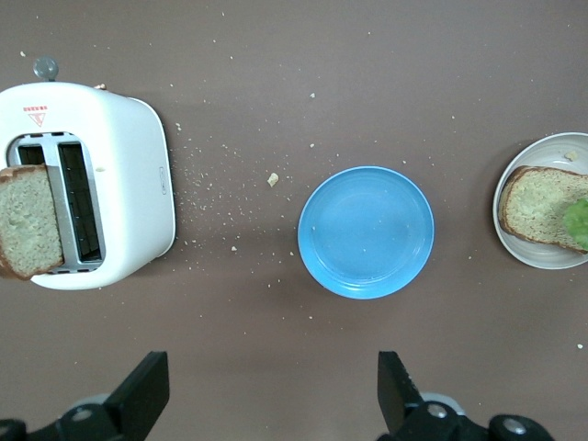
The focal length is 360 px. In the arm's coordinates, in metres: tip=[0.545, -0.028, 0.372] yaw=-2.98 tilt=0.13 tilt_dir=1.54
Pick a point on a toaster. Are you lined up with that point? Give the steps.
Toaster: pixel (98, 140)
Where the gripper would land: (296, 210)
Gap right in the picture ≈ -0.194 m
Gap up in the picture ≈ 0.107 m
Picture right, in the arm's axes = (cos(yaw), sin(yaw)) = (cos(-2.98), sin(-2.98)) = (-0.987, -0.161)
Picture up, in the arm's axes = (-sin(yaw), cos(yaw)) = (0.161, -0.987)
Move = gap right × picture right + gap up × picture up = -0.194 × (-0.987, -0.161) + 0.107 × (0.161, -0.987) = (0.209, -0.074) m
New position = tip + move = (0.545, -0.028) + (0.209, -0.074) = (0.754, -0.102) m
Distance to move = √(0.209² + (-0.074)²) = 0.222 m
Lined up (within 0.02 m)? 0.222 ≥ 0.02, so no
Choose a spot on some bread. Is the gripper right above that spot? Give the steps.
Bread: pixel (31, 250)
Where the gripper would land: (296, 210)
Gap right in the picture ≈ -0.254 m
Gap up in the picture ≈ 0.002 m
Picture right, in the arm's axes = (cos(yaw), sin(yaw)) = (cos(-2.98), sin(-2.98)) = (-0.987, -0.161)
Picture up, in the arm's axes = (-sin(yaw), cos(yaw)) = (0.161, -0.987)
Move = gap right × picture right + gap up × picture up = -0.254 × (-0.987, -0.161) + 0.002 × (0.161, -0.987) = (0.251, 0.039) m
New position = tip + move = (0.545, -0.028) + (0.251, 0.039) = (0.796, 0.011) m
Distance to move = √(0.251² + 0.039²) = 0.254 m
Lined up (within 0.02 m)? 0.254 ≥ 0.02, so no
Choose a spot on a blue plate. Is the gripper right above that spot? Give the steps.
Blue plate: pixel (366, 227)
Where the gripper would land: (296, 210)
Gap right in the picture ≈ 0.104 m
Gap up in the picture ≈ -0.026 m
Picture right, in the arm's axes = (cos(yaw), sin(yaw)) = (cos(-2.98), sin(-2.98)) = (-0.987, -0.161)
Picture up, in the arm's axes = (-sin(yaw), cos(yaw)) = (0.161, -0.987)
Move = gap right × picture right + gap up × picture up = 0.104 × (-0.987, -0.161) + (-0.026) × (0.161, -0.987) = (-0.107, 0.009) m
New position = tip + move = (0.545, -0.028) + (-0.107, 0.009) = (0.438, -0.019) m
Distance to move = √((-0.107)² + 0.009²) = 0.107 m
Lined up (within 0.02 m)? 0.107 ≥ 0.02, so no
